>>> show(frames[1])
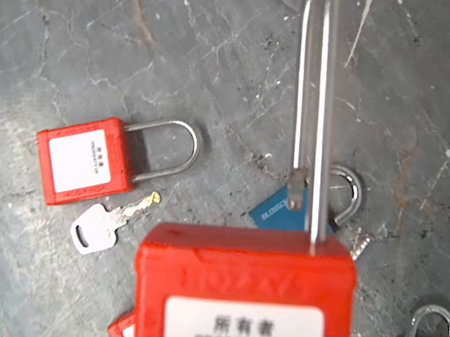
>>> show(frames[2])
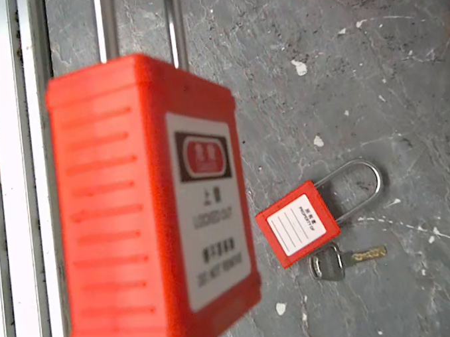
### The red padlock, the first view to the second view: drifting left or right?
Right.

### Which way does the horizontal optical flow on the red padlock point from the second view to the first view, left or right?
Left.

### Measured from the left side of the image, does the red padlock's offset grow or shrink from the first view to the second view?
Grow.

